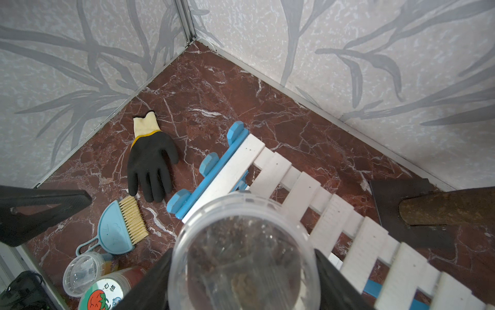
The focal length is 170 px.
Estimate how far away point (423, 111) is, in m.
0.368
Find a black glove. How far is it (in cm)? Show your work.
Position in the image: (151, 165)
Endpoints: (147, 202), (158, 123)
Size in the image = √((158 - 147)² + (202 - 123)²) = 80 px
Actual size ≈ 20.3 cm
Distance = focal length × actual size / size in the image = 170 × 20.3 / 80 = 43.1 cm
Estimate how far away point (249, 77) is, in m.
0.553
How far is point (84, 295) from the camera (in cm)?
30.1
